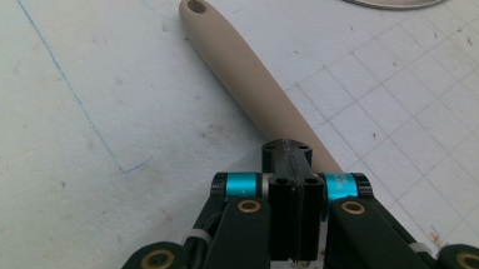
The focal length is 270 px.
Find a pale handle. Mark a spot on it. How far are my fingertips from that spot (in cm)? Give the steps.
Where the fingertips would meet: pixel (281, 168), depth ≈ 11.4 cm
Pale handle: pixel (238, 68), depth ≈ 11.0 cm
Ahead = object depth - fingertip depth = 11.0 - 11.4 = -0.4 cm
Right of the fingertips ≈ -1.8 cm
Down from the fingertips ≈ -4.1 cm
Straight-line distance = sqrt(ahead^2 + right^2 + down^2) = sqrt((-0.4)^2 + (-1.8)^2 + (-4.1)^2) = 4.5 cm
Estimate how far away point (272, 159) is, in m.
0.09
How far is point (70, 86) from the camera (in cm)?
12.5
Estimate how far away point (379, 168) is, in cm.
12.4
